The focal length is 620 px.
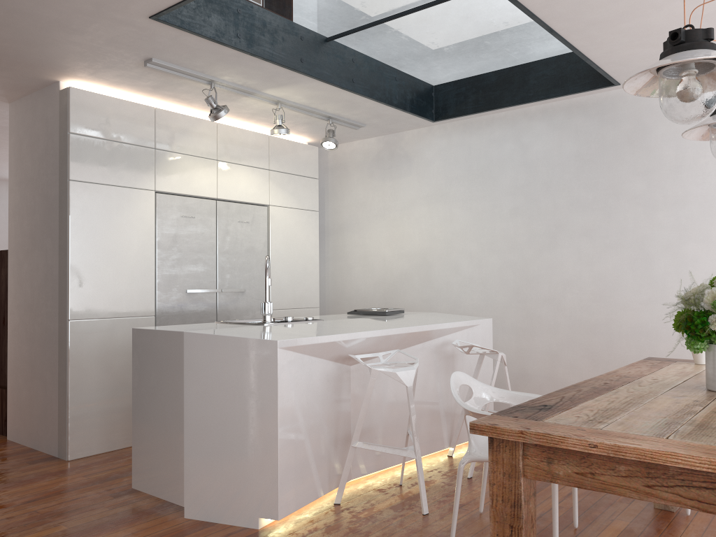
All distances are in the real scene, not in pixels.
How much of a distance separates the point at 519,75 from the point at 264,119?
2.08 meters

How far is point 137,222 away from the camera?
4.42 meters

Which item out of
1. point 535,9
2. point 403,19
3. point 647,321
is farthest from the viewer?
point 647,321

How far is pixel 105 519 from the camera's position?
3.00 meters

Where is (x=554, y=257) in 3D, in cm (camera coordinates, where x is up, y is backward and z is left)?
(8, -472, -149)

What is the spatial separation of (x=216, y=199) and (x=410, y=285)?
6.03 feet

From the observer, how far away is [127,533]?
282 cm

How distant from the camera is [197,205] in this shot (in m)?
4.84

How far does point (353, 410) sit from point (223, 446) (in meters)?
0.79

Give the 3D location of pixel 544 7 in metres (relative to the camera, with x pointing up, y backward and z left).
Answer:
(1.31, -3.11, -0.93)

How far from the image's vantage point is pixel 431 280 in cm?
541

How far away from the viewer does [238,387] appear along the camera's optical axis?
2914 mm

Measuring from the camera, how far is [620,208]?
442cm

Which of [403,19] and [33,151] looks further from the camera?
[33,151]

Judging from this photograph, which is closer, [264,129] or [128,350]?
[128,350]

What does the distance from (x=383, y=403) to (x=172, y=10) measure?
2.39 m

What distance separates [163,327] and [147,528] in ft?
3.28

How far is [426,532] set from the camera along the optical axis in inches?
111

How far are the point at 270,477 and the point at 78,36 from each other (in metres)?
2.58

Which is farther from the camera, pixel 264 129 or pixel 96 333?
pixel 264 129

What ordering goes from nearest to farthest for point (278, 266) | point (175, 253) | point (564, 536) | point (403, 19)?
point (564, 536) → point (403, 19) → point (175, 253) → point (278, 266)

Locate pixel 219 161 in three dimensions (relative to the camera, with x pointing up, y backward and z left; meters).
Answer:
(0.87, -5.01, 1.12)

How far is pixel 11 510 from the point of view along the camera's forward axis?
10.3ft
